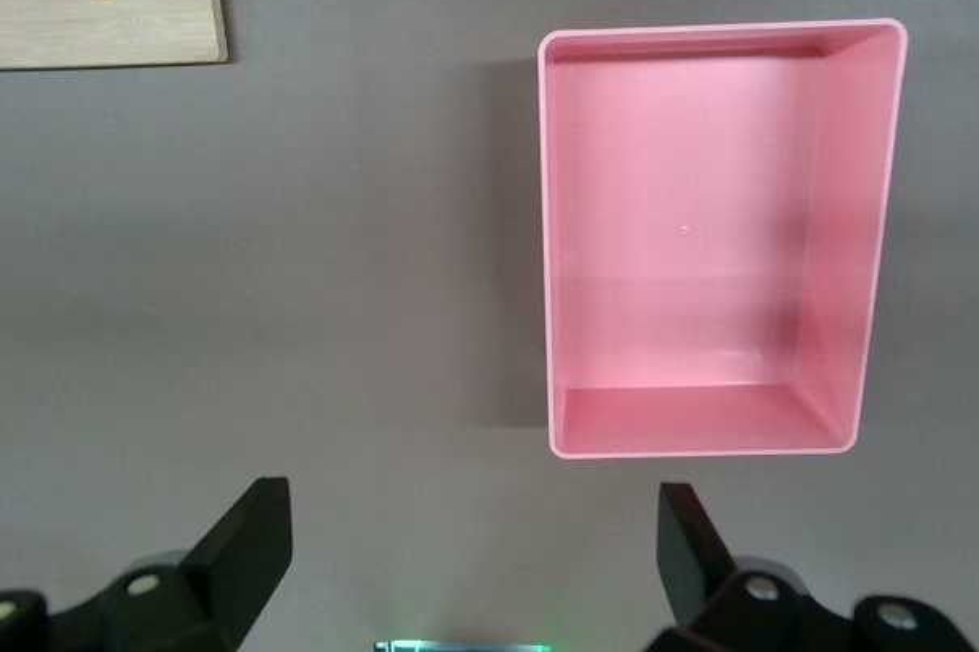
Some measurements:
How far away is the bin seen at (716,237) from the hand's fingertips?
A. 0.98 m
B. 0.29 m
C. 0.43 m
D. 0.65 m
-> C
